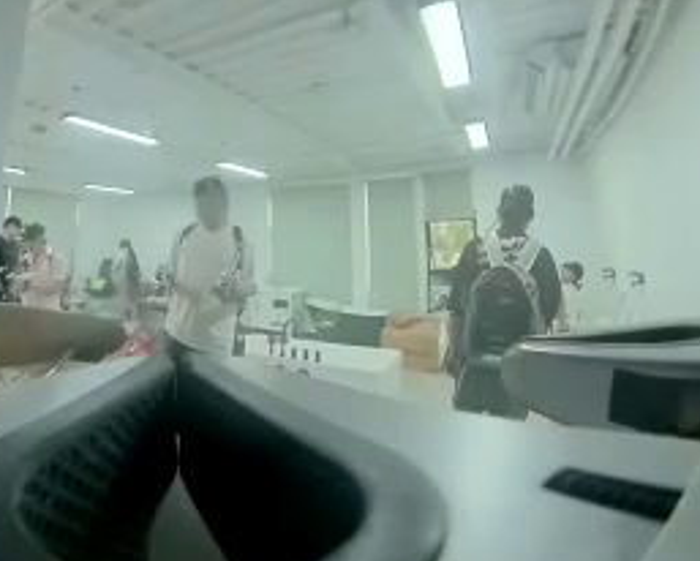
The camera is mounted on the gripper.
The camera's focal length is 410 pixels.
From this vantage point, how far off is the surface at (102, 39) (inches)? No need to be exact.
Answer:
83 inches
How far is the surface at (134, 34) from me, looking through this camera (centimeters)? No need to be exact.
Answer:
222 centimeters
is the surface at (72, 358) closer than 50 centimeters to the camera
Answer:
No
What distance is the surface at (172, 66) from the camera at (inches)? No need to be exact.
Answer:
108 inches
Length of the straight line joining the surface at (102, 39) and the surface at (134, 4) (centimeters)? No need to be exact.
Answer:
46 centimeters
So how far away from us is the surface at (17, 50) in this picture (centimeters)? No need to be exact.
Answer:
111 centimeters
